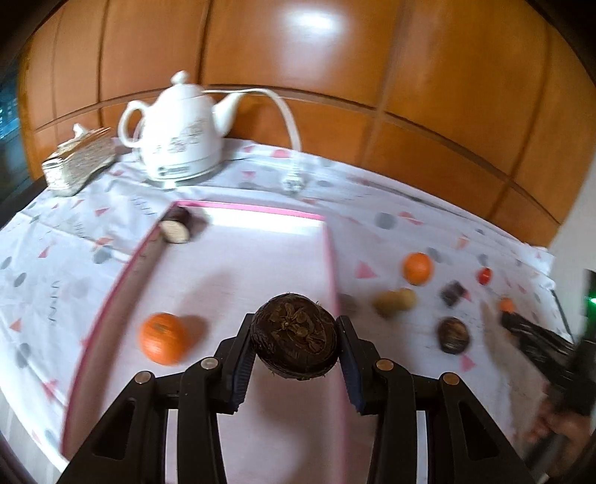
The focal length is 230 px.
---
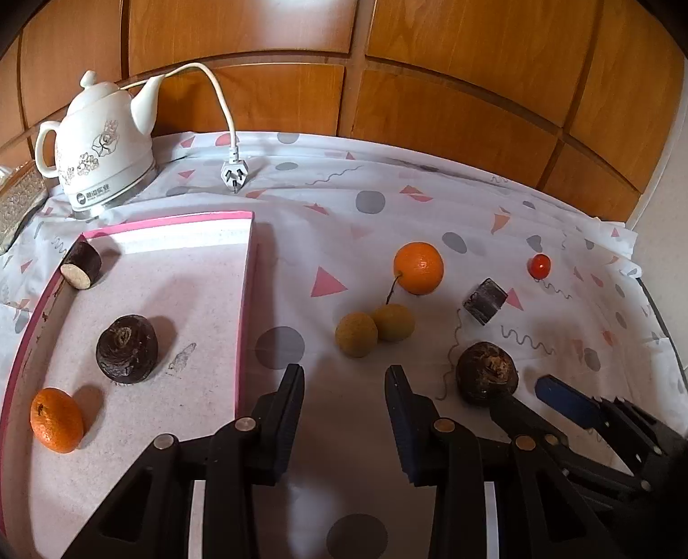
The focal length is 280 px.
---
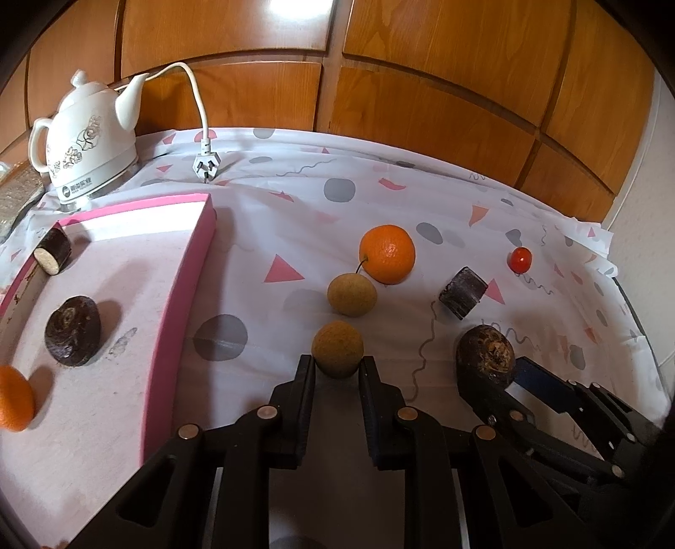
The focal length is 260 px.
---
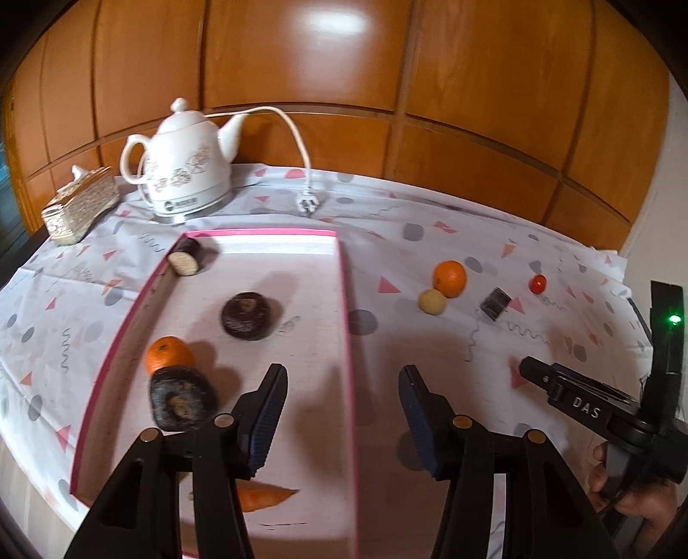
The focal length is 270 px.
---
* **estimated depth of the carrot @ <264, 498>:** 11.5 cm
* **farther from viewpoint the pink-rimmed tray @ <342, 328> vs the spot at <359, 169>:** the spot at <359, 169>
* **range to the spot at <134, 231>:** 32.0 cm
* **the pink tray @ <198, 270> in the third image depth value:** 14.7 cm
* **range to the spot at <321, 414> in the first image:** 13.9 cm
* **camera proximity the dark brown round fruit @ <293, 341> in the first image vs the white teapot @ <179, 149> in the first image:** the dark brown round fruit
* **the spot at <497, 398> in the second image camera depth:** 13.2 cm
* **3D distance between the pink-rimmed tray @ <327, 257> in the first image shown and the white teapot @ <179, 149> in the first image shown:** 28.1 cm
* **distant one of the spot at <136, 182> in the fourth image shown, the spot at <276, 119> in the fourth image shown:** the spot at <276, 119> in the fourth image shown
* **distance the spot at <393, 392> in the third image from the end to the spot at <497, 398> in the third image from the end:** 8.1 cm
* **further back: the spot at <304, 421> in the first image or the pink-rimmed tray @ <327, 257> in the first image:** the pink-rimmed tray @ <327, 257> in the first image
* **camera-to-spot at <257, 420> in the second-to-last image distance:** 7.3 cm
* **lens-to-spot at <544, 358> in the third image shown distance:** 16.2 cm
